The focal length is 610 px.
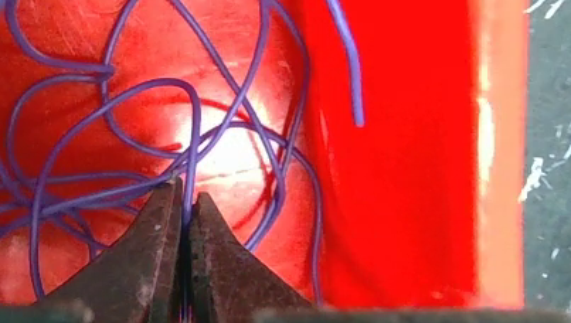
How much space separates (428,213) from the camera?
122 millimetres

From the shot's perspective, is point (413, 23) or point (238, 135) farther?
point (238, 135)

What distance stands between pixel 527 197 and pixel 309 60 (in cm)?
9.3

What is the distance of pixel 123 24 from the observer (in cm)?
14.9

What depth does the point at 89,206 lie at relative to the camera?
161mm

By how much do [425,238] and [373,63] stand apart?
0.036m

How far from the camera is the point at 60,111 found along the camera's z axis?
5.98 inches

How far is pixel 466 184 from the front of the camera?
0.106m

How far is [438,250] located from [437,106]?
29 mm

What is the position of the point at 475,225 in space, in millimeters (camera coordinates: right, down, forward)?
(31, 10, 107)

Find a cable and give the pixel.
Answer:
[92, 74]

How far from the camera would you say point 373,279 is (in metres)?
0.159

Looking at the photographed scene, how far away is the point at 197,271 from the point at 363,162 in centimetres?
6.2

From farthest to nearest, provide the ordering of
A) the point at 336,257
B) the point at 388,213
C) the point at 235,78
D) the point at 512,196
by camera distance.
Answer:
the point at 336,257 > the point at 235,78 > the point at 388,213 > the point at 512,196

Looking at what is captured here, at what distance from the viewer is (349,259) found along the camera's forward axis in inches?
6.84

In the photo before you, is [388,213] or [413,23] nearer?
[413,23]

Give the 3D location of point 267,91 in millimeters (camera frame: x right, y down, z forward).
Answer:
(-5, -19, 167)

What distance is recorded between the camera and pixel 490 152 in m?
0.102
